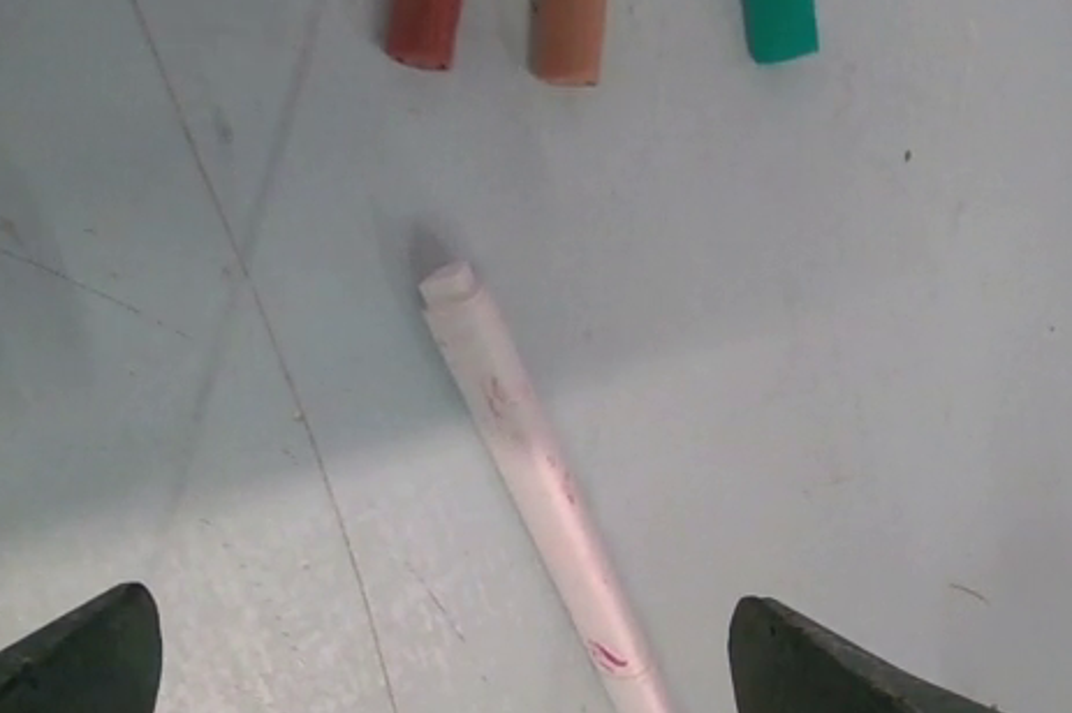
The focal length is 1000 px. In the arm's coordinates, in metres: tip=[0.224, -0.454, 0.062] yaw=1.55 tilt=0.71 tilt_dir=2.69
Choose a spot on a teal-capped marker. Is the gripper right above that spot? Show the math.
Teal-capped marker: pixel (788, 38)
Where the gripper would land: (356, 535)
Error right in the picture ≈ 0.083 m
Error up in the picture ≈ 0.093 m
Picture right, in the arm's axes = (cos(yaw), sin(yaw)) = (cos(1.55), sin(1.55)) = (0.021, 1.000)
Picture up, in the arm's axes = (-sin(yaw), cos(yaw)) = (-1.000, 0.021)
Move = error right × picture right + error up × picture up = 0.083 × (0.021, 1.000) + 0.093 × (-1.000, 0.021) = (-0.091, 0.085) m
Goal = tip + move = (0.224, -0.454) + (-0.091, 0.085) = (0.133, -0.369) m
Length of the move = √((-0.091)² + 0.085²) = 0.125 m
Lined up (within 0.02 m)? 0.125 ≥ 0.02, so no
